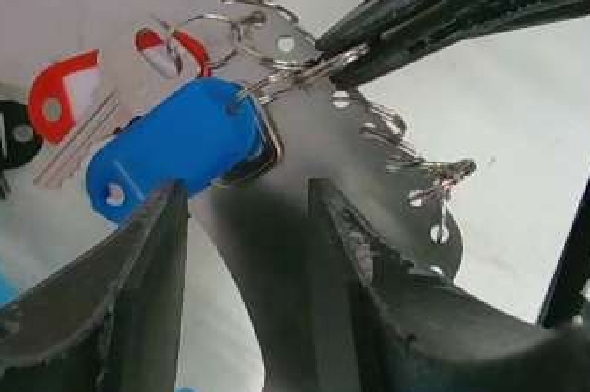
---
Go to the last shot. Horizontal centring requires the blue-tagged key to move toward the right.
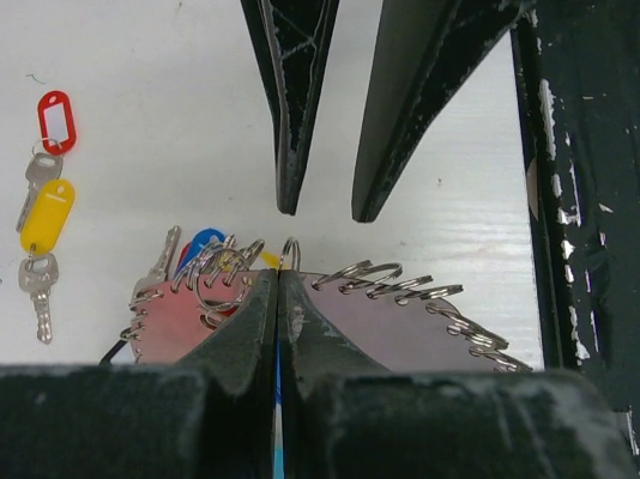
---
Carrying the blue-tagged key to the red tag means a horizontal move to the left in the frame.
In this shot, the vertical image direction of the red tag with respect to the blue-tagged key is up.
